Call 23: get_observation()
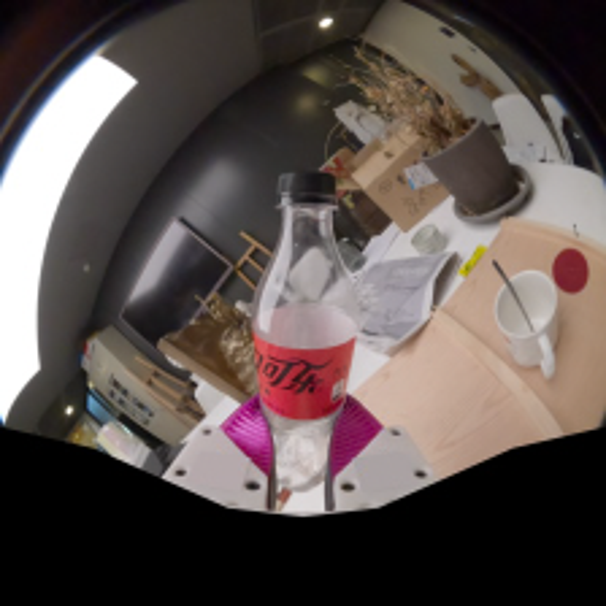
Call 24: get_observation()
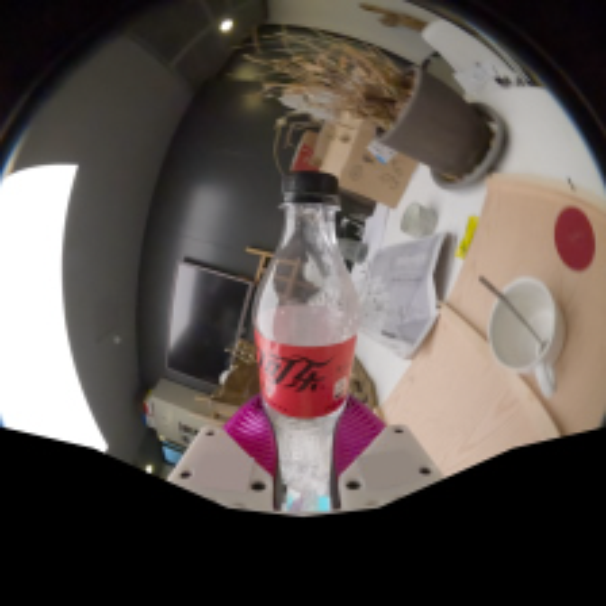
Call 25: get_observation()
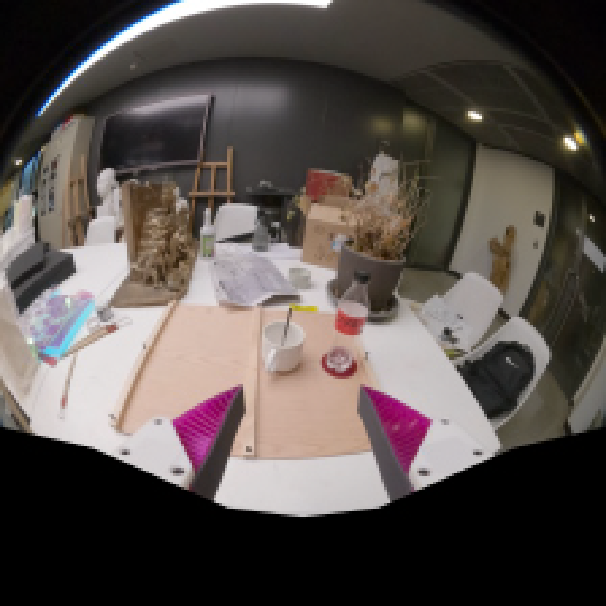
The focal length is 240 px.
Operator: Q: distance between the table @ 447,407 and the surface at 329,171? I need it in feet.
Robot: 7.2
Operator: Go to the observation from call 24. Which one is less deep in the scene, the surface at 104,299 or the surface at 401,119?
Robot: surface at 401,119
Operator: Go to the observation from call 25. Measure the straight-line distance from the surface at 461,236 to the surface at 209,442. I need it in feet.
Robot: 14.7
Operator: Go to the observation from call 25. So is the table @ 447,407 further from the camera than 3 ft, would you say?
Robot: no
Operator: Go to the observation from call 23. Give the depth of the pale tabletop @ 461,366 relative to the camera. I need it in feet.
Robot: 0.9
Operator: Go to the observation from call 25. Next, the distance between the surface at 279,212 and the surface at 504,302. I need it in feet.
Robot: 11.2
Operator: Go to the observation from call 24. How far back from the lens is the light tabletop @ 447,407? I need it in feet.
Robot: 1.0
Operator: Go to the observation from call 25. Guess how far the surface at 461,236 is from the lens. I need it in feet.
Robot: 11.0
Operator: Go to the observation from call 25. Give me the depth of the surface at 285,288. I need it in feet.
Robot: 2.6
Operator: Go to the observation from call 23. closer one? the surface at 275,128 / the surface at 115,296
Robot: surface at 275,128
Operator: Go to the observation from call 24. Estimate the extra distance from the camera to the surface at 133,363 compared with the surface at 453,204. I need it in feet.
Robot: 7.6
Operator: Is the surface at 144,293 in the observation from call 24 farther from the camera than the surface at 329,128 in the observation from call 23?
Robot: yes
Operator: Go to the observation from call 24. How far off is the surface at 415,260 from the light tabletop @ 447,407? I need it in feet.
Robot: 1.1
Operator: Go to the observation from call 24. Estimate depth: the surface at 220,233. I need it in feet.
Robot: 7.6
